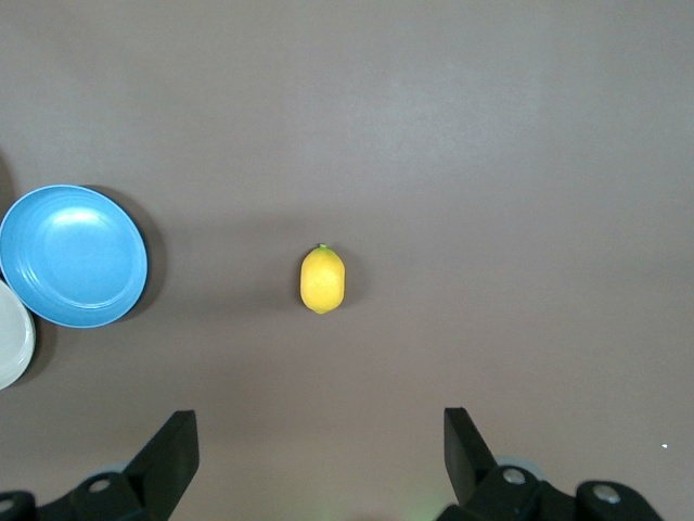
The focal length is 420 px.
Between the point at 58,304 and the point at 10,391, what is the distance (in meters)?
0.182

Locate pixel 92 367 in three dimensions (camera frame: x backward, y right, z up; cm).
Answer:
(-63.0, -38.9, -15.9)

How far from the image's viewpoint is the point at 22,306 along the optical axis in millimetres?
590

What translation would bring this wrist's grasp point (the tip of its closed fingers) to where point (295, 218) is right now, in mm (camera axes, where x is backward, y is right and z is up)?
(-420, -65, 120)

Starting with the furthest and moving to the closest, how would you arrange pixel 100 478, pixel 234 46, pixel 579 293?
pixel 579 293
pixel 234 46
pixel 100 478

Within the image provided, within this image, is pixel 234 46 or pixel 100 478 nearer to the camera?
pixel 100 478

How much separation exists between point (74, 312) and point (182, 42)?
0.398 meters

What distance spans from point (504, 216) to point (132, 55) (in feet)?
1.769

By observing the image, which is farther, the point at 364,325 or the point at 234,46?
the point at 364,325

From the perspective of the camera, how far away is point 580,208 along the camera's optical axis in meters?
0.581

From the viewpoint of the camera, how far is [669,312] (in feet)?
2.008

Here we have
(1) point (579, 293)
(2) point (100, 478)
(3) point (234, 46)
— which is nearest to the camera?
(2) point (100, 478)

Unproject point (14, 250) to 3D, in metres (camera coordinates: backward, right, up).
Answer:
(-0.569, -0.459, 0.016)

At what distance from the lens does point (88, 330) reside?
0.616 meters

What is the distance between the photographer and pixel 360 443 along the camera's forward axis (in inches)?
25.92

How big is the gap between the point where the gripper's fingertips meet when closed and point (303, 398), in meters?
0.505

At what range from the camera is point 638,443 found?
25.93 inches

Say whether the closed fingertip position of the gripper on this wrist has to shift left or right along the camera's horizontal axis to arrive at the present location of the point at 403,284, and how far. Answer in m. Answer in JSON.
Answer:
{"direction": "right", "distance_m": 0.089}

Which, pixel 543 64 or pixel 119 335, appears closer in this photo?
pixel 543 64

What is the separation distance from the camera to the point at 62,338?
2.034ft

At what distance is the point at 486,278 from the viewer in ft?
1.974

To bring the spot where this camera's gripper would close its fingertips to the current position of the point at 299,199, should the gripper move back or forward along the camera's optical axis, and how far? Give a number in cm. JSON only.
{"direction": "forward", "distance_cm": 41.5}

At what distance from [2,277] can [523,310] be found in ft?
2.469

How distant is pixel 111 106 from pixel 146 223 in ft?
0.519

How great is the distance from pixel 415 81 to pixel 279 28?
0.188 metres

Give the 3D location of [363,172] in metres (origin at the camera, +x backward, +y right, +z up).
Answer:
(-0.571, 0.019, 0.122)

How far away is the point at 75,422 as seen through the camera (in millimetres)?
650
